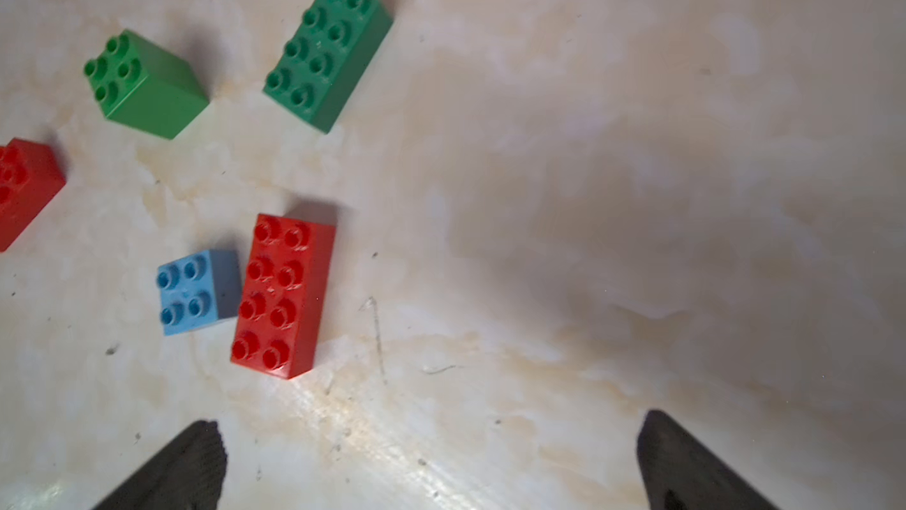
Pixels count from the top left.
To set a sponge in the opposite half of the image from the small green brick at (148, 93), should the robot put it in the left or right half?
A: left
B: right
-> B
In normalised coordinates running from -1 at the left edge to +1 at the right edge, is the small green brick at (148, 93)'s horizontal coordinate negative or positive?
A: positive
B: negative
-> B
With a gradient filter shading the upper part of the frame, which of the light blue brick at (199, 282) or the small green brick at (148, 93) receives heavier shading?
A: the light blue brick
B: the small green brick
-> B
